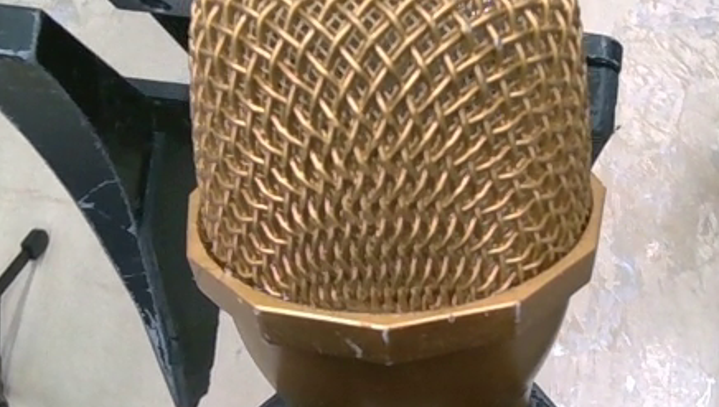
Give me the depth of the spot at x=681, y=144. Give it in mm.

529 mm

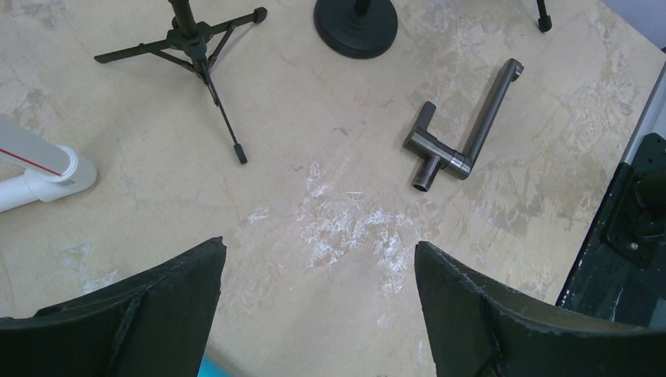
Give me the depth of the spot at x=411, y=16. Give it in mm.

460 mm

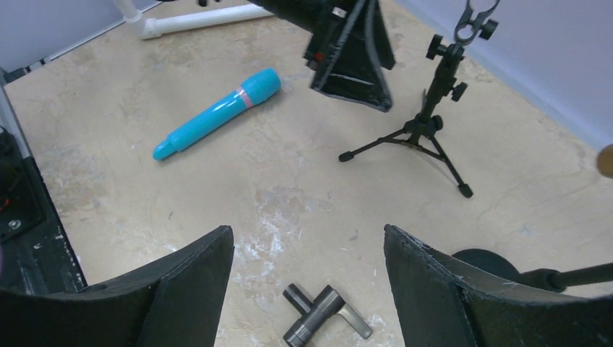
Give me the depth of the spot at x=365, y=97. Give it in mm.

308 mm

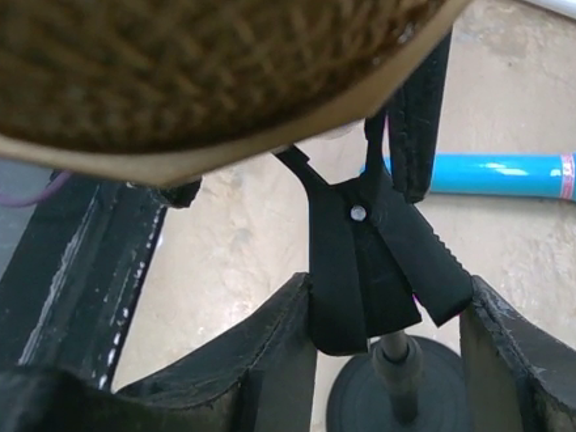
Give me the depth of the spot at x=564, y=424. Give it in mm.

52 mm

